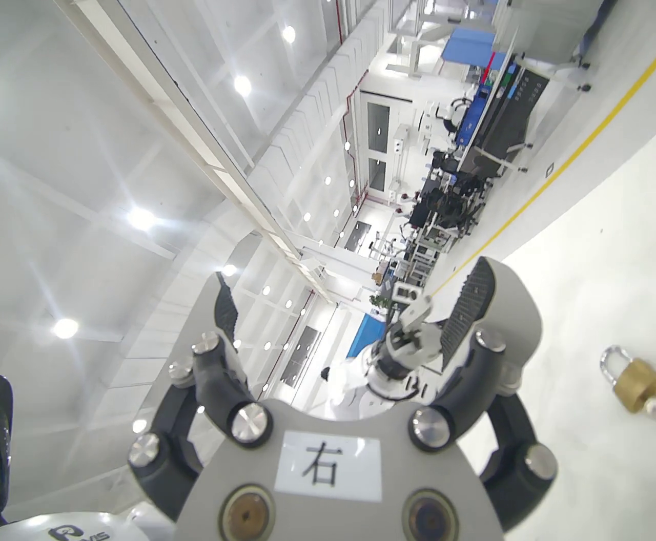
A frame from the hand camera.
Which of the surface at (155, 307) and the surface at (113, 169) is the camera farther from?
=> The surface at (155, 307)
How far does the surface at (351, 295) lie from the point of view of this shot?
=> 20.7 feet
What distance separates the surface at (351, 295) from the surface at (113, 169)?
=> 16.9 feet
Give me the depth of the surface at (95, 82).
=> 6.9 feet
Work out how far the surface at (127, 334) is from the camera's viewpoint.
=> 9.8 feet
